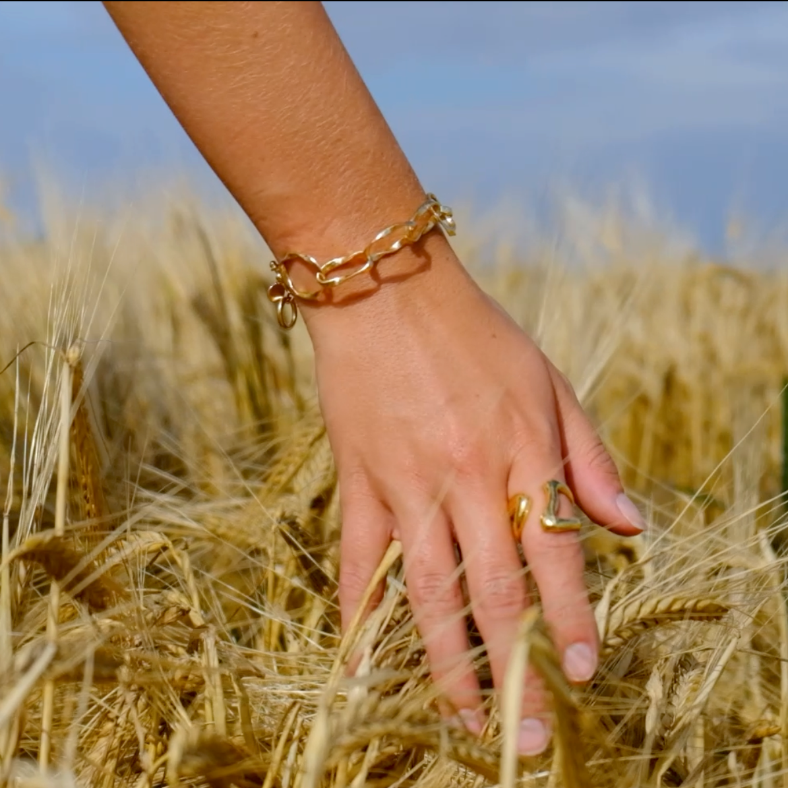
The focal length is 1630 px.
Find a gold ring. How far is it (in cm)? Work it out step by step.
Pixel: (548, 514)
Edges: (508, 515), (576, 506)
Size in pixels = sqrt((576 - 508)^2 + (515 - 506)^2) = 69 px
Real size ≈ 2.3 cm
Depth = focal length * real size / size in pixels = 1630 * 2.3 / 69 = 54.3 cm
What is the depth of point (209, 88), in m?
0.54
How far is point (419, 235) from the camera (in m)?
0.57
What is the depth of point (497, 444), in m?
0.55
